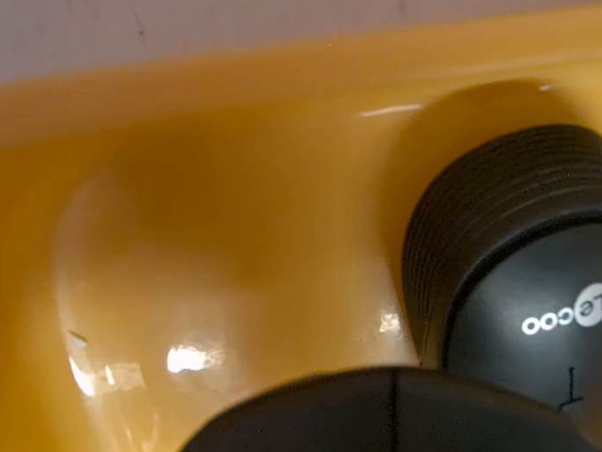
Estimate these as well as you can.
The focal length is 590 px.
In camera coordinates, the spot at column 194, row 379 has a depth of 0.148 m.
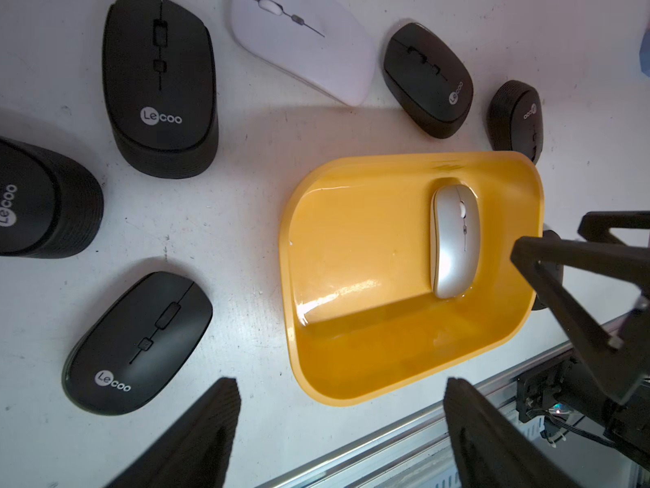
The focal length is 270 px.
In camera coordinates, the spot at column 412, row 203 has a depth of 0.263 m.
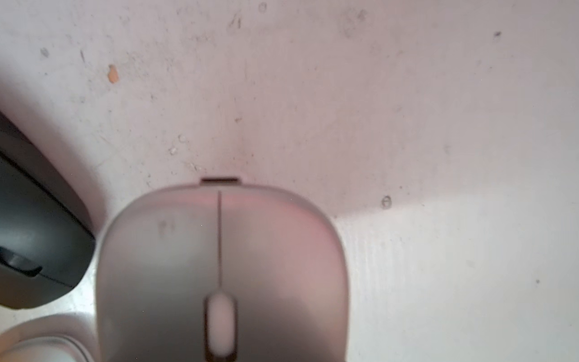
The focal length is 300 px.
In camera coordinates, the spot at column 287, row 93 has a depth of 0.128 m.
